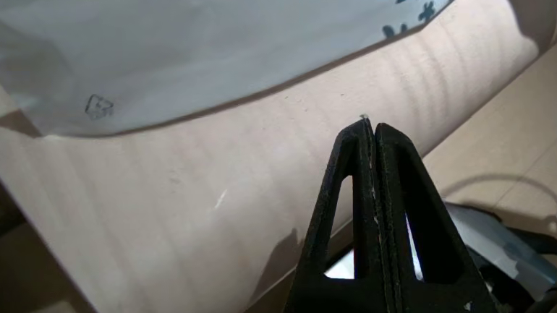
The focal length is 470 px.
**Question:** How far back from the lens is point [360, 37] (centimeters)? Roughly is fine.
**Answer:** 21 cm

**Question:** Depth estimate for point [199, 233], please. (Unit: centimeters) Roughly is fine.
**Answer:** 18 cm

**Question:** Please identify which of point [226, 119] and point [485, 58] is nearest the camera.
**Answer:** point [226, 119]

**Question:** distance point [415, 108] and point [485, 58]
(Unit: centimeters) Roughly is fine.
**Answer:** 6 cm

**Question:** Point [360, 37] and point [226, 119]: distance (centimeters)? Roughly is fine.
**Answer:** 7 cm

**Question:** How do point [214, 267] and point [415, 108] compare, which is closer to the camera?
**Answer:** point [214, 267]

